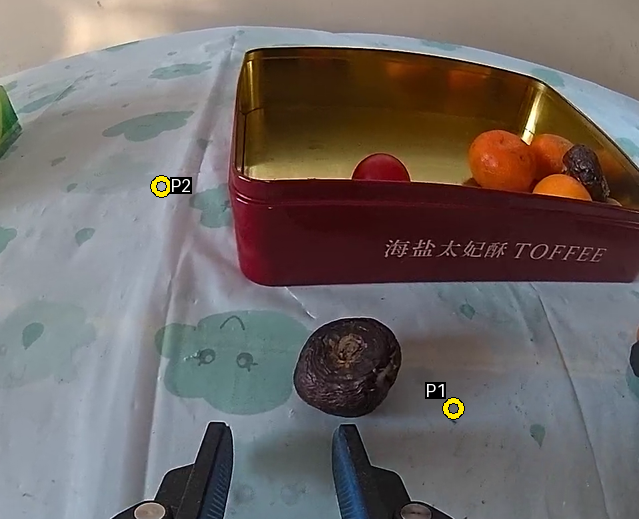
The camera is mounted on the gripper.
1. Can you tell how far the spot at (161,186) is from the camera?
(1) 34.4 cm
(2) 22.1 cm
(2) 22.1 cm
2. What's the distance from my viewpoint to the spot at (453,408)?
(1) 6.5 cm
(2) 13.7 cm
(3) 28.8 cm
(2) 13.7 cm
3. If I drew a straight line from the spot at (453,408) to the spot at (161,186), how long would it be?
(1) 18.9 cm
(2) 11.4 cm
(1) 18.9 cm
